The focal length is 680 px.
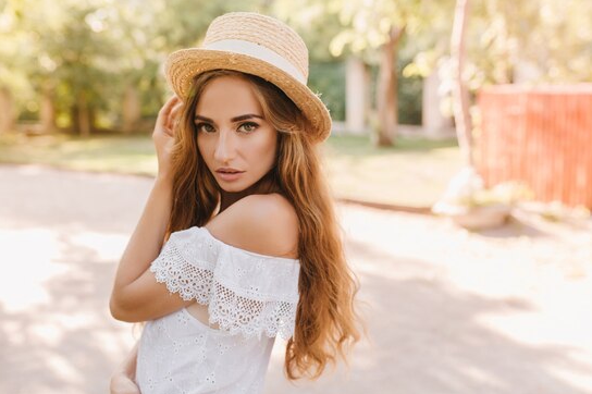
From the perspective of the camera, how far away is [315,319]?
182 centimetres

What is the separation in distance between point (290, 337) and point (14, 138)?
79.6 ft

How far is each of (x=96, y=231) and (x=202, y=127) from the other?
6656 millimetres

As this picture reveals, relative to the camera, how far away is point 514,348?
4438 millimetres

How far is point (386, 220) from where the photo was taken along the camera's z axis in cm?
875

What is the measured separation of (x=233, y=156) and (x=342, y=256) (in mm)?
411

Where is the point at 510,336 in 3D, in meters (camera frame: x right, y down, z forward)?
(1.47, 0.96, 4.66)

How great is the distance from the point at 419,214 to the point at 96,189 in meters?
5.48

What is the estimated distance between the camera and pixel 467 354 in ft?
14.2

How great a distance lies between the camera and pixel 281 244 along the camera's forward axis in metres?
1.55

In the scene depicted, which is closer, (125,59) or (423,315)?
(423,315)

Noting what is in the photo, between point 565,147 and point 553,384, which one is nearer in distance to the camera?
point 553,384

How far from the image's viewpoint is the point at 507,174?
9534mm

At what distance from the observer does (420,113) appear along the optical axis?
23364 mm

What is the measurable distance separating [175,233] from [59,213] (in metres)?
8.01

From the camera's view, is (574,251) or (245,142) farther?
(574,251)

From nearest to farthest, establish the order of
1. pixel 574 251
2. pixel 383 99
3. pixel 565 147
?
pixel 574 251 < pixel 565 147 < pixel 383 99

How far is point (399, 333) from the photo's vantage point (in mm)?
4717

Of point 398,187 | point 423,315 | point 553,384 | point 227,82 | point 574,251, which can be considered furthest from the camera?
point 398,187

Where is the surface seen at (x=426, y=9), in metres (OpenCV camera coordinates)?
(2.11, -3.04, 10.96)

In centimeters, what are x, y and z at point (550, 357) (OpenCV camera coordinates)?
(160, 101, 428)

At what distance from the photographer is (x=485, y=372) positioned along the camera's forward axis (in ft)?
13.3

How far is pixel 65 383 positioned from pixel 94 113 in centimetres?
2400
